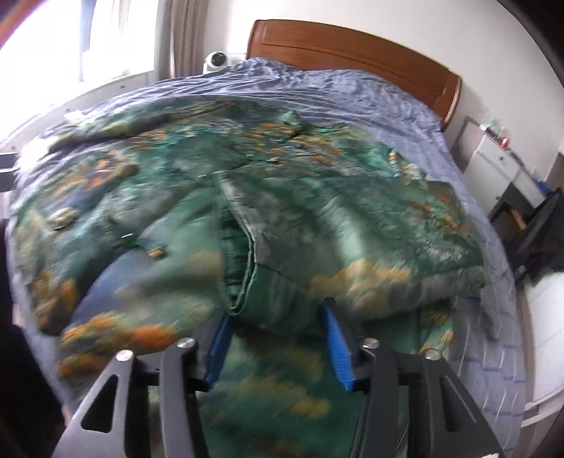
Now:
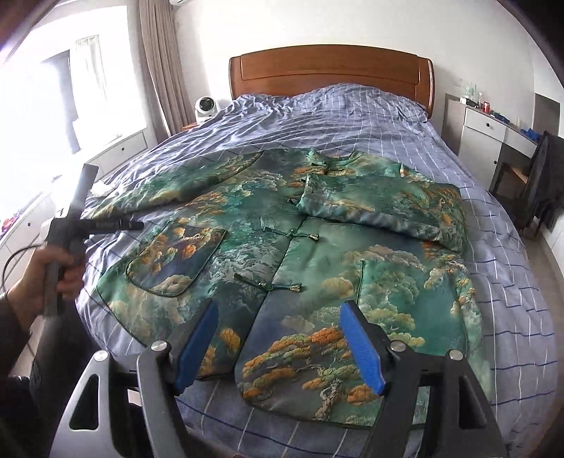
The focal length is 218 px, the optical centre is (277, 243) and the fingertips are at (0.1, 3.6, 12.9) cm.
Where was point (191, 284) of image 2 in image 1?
[75, 220]
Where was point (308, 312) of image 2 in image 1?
[150, 292]
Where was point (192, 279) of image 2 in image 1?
[78, 214]
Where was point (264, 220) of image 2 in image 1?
[180, 160]
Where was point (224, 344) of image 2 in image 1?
[60, 296]
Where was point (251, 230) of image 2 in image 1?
[161, 169]
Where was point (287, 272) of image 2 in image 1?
[160, 227]
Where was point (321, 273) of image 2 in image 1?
[204, 239]
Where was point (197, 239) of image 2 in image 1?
[109, 172]
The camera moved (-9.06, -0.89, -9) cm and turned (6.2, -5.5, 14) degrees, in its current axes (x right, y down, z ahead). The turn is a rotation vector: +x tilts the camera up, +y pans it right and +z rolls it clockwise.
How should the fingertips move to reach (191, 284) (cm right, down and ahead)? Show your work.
In image 1: (75, 220)
Lens distortion: too large to triangulate
Depth by eye ≈ 26.6 cm
Right of the camera ≈ -11.2 cm
Down from the camera ≈ 5.3 cm
Offset = (right, down, depth) − fingertips = (-11.2, 5.3, 26.6) − (0.1, 3.6, 12.9) = (-11.3, 1.7, 13.7) cm
Would closing now pinch that exact spot? no
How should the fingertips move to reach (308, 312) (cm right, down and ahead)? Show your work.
In image 1: (150, 292)
Lens distortion: too large to triangulate
Depth by eye ≈ 21.6 cm
Right of the camera ≈ 3.2 cm
Down from the camera ≈ 7.2 cm
Offset = (right, down, depth) − fingertips = (3.2, 7.2, 21.6) − (0.1, 3.6, 12.9) = (3.1, 3.6, 8.7) cm
Would closing now pinch that exact spot? no
